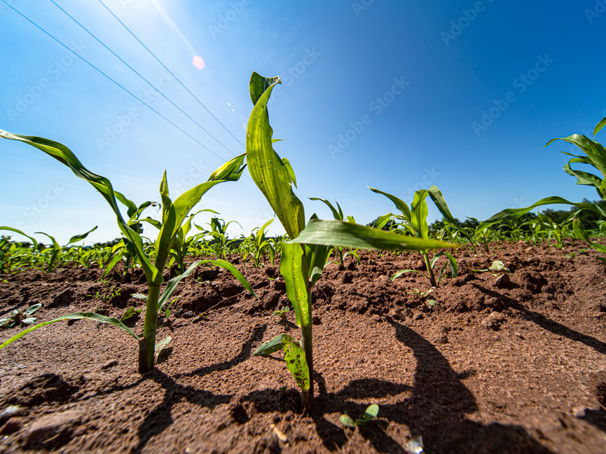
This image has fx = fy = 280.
The green corn leaf seen at column 362, row 237 appears at a camera distance of 199 mm.
